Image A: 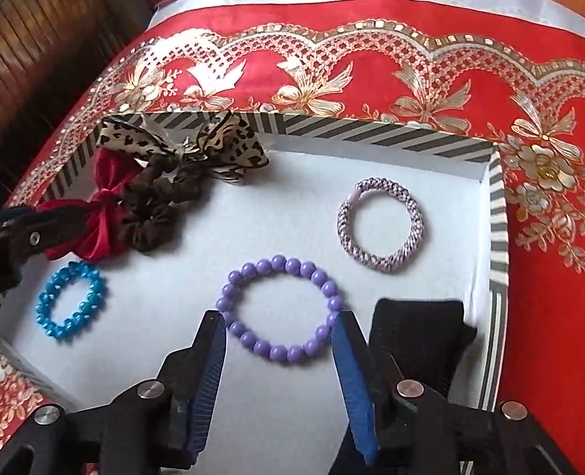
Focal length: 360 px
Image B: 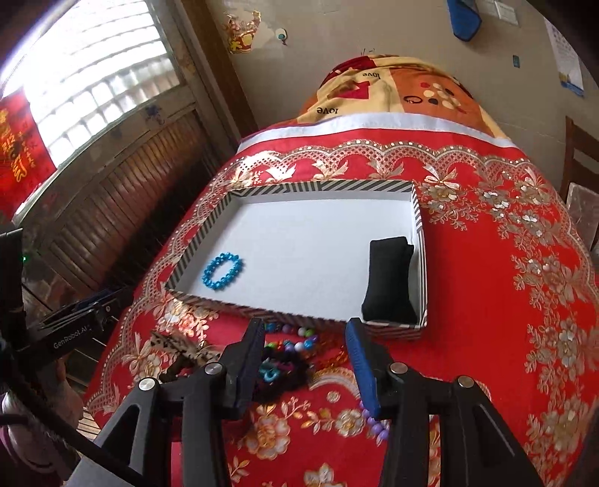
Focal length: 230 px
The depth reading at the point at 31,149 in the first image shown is 44.7 cm.
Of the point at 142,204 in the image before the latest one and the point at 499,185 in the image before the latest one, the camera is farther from the point at 142,204 in the image before the latest one.
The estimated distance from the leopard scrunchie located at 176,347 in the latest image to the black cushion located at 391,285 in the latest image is 25.1 cm.
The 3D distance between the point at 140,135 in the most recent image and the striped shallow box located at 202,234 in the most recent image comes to 38.3 cm.
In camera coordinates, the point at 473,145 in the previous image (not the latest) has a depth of 20.0 cm.
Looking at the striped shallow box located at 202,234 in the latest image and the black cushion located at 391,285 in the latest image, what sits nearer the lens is the black cushion.
